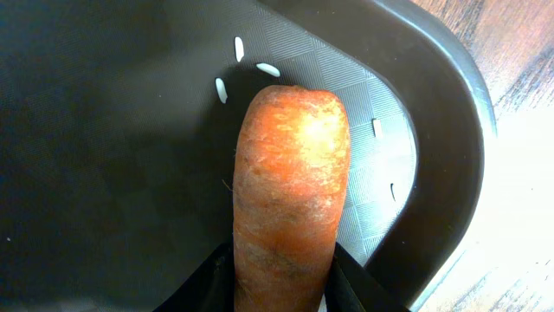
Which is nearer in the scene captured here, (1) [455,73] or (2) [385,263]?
(1) [455,73]

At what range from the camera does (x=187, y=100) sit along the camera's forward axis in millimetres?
84

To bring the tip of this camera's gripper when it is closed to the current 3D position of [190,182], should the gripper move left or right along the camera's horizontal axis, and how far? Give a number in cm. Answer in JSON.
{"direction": "left", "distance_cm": 2.7}

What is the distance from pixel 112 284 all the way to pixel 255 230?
6.6 cm

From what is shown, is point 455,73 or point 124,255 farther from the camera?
point 124,255

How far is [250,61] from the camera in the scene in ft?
0.267

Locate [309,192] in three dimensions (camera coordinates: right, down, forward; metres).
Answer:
(0.007, 0.009, 0.068)

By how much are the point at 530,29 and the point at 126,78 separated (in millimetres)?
118

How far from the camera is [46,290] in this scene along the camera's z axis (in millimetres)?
101

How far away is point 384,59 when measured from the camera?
0.077 metres

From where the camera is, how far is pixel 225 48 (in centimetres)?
8.0

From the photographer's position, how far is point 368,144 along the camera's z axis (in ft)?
0.287

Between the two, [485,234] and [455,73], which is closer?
[455,73]

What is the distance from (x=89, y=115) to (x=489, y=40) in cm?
12.1

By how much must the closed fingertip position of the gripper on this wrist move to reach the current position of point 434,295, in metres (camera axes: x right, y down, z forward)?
(0.058, 0.017, 0.007)

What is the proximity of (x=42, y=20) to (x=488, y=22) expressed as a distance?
0.415ft

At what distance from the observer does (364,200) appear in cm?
9.2

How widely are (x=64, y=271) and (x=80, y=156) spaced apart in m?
0.044

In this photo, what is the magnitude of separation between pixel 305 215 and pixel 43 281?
100mm

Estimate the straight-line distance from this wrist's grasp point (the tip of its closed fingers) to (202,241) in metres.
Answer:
0.025

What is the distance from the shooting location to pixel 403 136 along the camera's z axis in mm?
86

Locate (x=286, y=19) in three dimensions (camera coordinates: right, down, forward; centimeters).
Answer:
(0.2, -3.8, 7.8)

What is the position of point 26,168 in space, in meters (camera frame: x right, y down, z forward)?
(-0.081, 0.004, 0.090)

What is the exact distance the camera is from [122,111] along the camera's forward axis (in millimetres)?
85
